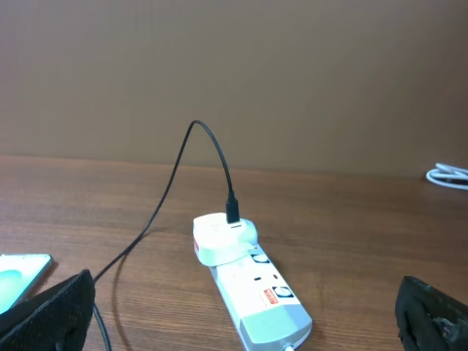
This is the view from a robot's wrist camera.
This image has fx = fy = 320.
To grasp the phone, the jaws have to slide left.
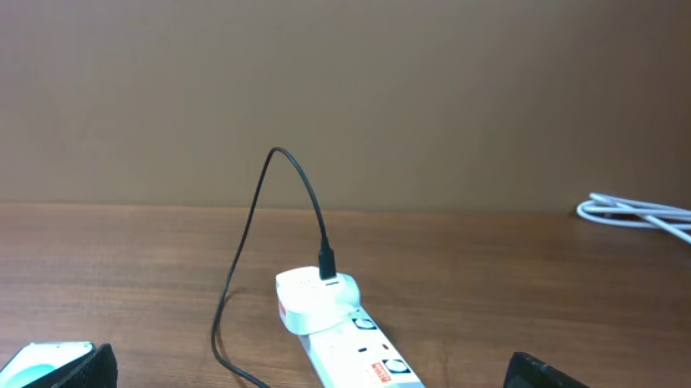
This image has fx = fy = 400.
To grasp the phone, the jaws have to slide left.
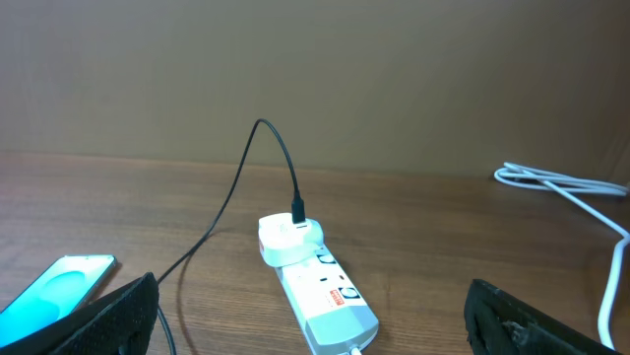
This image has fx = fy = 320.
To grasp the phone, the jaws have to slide left.
